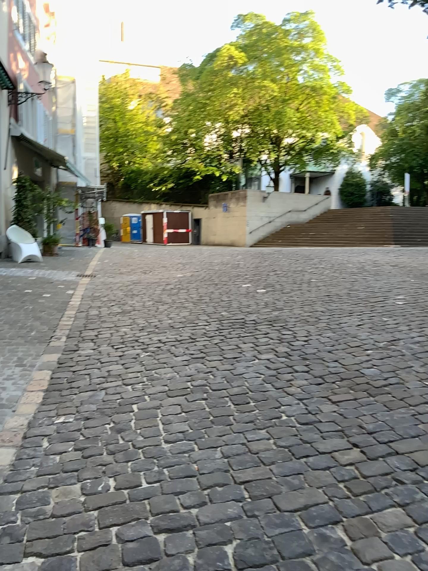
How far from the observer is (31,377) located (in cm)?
383

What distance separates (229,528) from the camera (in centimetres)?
198

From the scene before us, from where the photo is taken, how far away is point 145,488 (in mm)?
2273

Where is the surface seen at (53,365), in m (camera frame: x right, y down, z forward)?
(-1.38, 0.75, 4.10)

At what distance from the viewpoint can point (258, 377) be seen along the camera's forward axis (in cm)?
376

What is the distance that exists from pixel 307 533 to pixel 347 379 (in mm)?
1859

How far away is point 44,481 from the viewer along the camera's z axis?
2354 mm

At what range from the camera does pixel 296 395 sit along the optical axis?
3398mm

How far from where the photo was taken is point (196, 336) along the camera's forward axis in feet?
16.0

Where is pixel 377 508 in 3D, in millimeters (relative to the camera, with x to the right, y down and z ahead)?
(729, 1021, 2109)

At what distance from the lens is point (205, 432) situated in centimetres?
284

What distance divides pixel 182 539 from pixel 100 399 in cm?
161

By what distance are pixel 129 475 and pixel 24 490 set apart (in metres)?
0.50

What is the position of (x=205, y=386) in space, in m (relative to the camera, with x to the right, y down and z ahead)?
(-0.06, 0.81, 3.59)

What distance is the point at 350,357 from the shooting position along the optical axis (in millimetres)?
4188

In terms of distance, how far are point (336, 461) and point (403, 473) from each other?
33 centimetres

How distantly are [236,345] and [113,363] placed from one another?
3.87ft
